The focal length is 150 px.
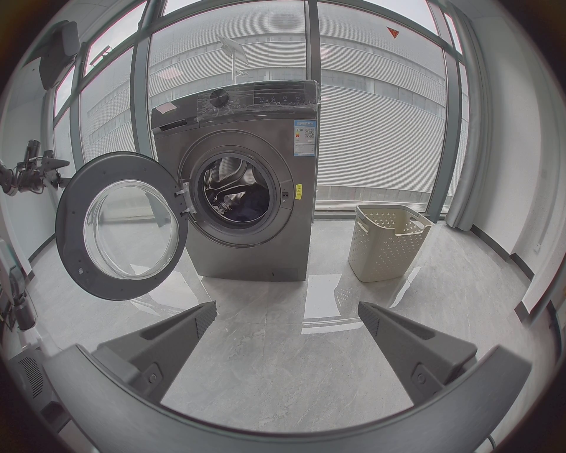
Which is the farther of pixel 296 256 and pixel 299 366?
pixel 296 256

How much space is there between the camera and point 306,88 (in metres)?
0.348

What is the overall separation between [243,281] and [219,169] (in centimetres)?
56.5

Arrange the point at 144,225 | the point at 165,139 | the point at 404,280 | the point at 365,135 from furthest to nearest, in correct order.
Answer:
the point at 144,225, the point at 365,135, the point at 404,280, the point at 165,139

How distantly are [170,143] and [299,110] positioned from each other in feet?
1.490

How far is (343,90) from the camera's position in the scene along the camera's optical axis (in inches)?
33.41

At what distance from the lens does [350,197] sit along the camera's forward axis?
1328 mm

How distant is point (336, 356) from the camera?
1.467 ft

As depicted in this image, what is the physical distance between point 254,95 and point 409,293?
3.628ft

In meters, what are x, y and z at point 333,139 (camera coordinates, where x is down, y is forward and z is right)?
(-0.672, 1.053, 0.393)

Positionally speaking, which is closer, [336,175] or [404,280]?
[404,280]

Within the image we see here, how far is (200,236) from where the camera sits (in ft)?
2.073

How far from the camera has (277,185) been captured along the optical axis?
0.518m

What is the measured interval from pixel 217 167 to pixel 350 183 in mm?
1123

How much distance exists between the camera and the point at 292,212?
562mm

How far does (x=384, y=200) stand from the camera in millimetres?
1352

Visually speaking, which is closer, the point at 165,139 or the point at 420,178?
the point at 165,139

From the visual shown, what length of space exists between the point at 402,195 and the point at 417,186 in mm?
209

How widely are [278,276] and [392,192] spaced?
4.512 ft

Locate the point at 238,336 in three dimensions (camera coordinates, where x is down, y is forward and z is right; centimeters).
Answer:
(44.6, 52.3, -18.1)

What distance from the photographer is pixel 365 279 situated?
730mm

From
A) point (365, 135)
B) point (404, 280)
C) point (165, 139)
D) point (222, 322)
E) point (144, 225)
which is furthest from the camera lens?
point (144, 225)

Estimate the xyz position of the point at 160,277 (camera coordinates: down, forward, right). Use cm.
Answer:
(19.4, 46.3, -45.9)
